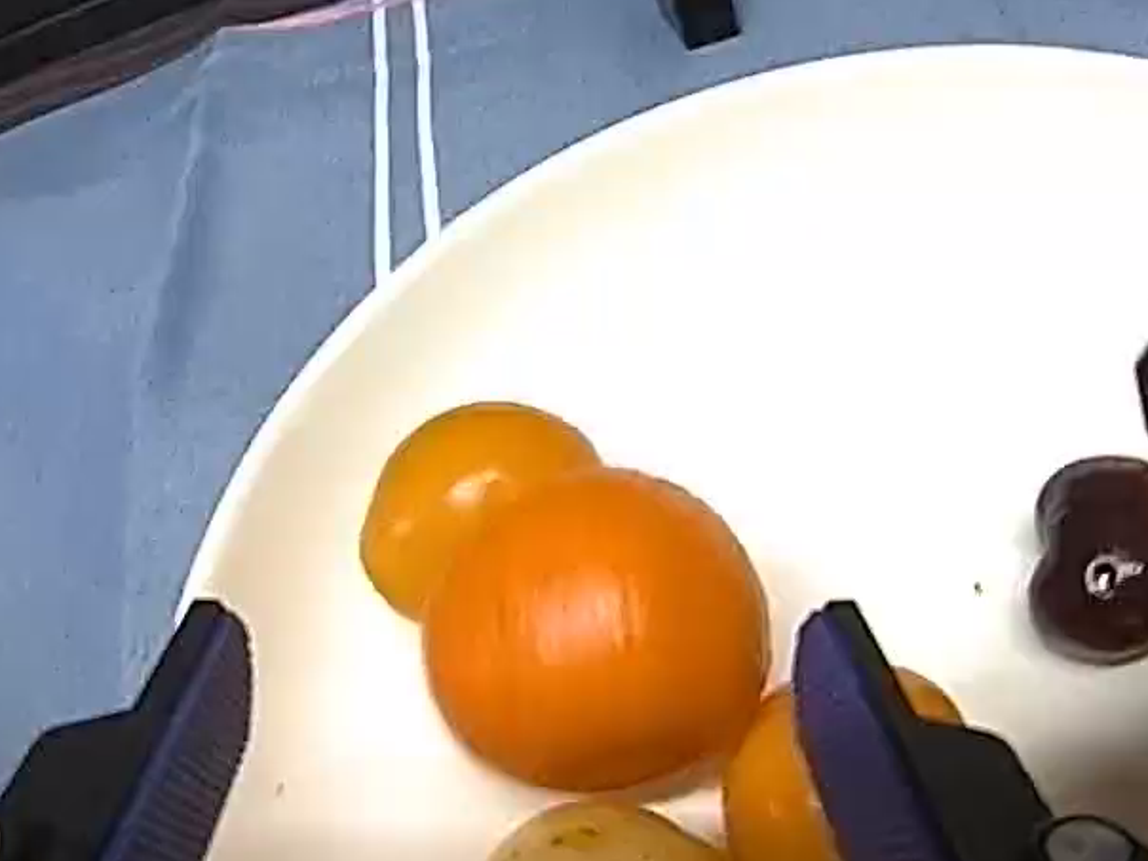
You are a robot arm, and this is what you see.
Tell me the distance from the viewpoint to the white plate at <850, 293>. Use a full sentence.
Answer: Measured from the camera, the white plate at <850, 293> is 22.2 cm away.
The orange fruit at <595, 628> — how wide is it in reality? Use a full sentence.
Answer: The real width of the orange fruit at <595, 628> is roughly 4.7 cm.
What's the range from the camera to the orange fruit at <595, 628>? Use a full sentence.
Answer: From where the picture was taken, the orange fruit at <595, 628> is about 14.3 cm away.
